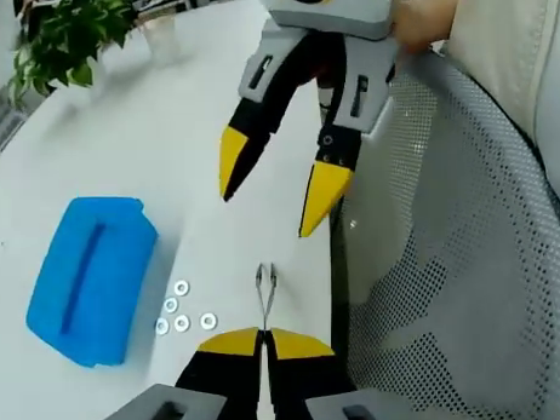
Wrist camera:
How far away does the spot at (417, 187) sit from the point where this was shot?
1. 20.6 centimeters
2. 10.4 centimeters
1
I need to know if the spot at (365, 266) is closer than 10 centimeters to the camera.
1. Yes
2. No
2
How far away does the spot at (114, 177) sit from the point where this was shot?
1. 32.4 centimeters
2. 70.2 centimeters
1
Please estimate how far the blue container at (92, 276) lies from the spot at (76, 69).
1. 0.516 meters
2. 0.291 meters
1
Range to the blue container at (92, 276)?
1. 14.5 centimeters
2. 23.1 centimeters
2
